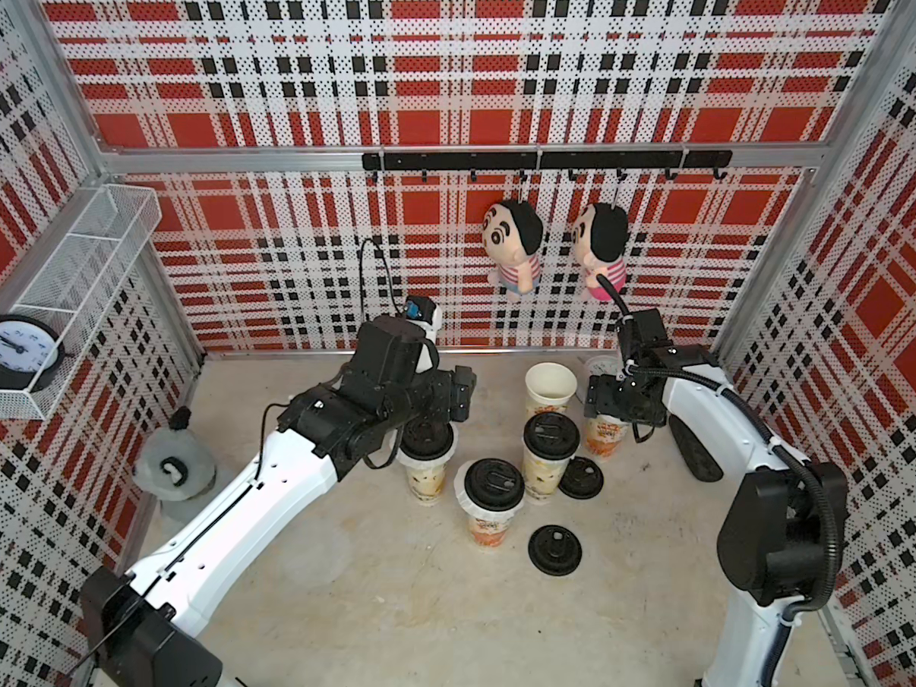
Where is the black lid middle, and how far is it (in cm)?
(493, 483), 81.1 cm
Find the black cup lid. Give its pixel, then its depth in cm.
(428, 437), 86.3 cm
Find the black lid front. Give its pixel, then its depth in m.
(555, 550), 0.926 m
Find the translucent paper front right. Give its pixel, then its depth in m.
(467, 502), 0.809 m
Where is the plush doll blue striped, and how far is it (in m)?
(511, 241), 0.933 m
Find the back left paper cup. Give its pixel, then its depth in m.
(548, 384), 0.977 m
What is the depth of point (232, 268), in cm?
110.9
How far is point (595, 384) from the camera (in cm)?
89.3
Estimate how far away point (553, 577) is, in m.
0.92
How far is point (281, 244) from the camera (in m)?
1.07
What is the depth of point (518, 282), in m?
1.00
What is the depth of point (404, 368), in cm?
56.6
